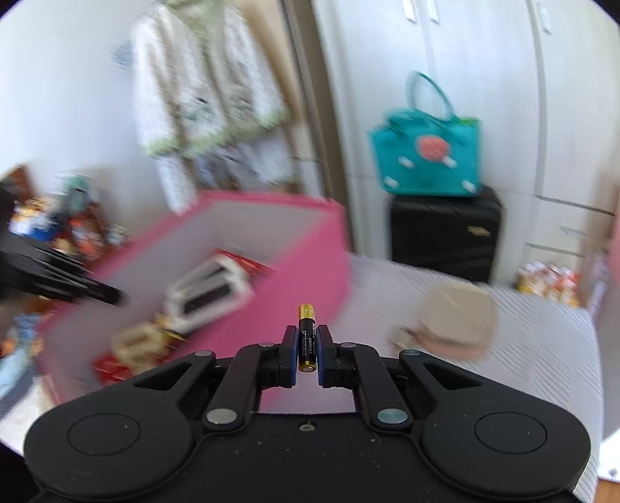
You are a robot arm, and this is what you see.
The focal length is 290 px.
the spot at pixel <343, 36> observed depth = 28.1 in.
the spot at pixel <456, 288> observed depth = 10.3 in.
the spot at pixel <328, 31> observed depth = 28.4 in.
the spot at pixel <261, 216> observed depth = 13.3 in.
